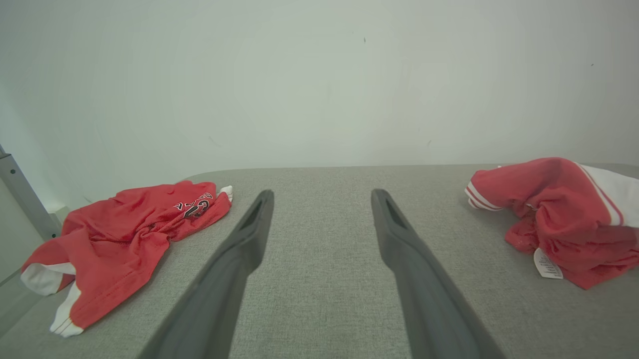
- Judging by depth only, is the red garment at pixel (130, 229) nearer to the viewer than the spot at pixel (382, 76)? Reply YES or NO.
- YES
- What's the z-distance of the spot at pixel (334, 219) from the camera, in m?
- Roughly 0.327 m from the viewpoint.
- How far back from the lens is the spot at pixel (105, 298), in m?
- Roughly 0.221 m from the viewpoint.
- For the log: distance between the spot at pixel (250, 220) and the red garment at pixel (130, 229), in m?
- I'd say 0.311 m.
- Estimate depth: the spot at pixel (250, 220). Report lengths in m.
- It's about 0.094 m away.
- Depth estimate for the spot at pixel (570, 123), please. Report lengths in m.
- Maybe 0.617 m.
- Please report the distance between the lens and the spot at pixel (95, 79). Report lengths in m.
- The camera is 0.583 m from the spot at pixel (95, 79).
